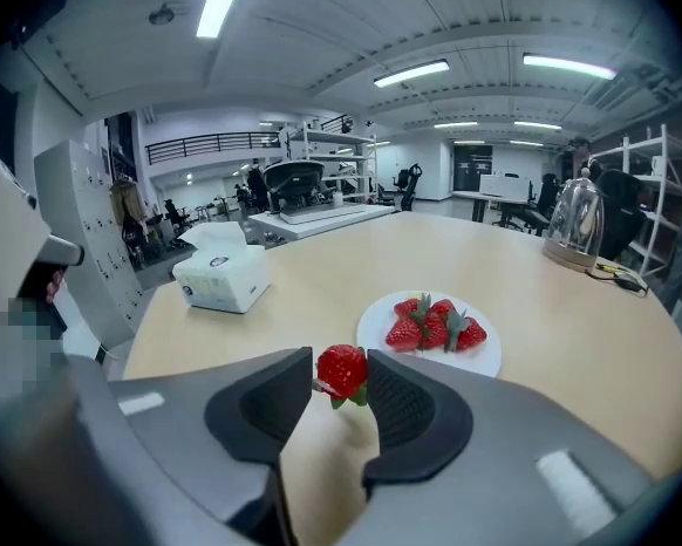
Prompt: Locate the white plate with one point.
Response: (489, 353)

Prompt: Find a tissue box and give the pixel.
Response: (222, 279)

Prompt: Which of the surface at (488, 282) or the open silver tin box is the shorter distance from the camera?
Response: not in the image

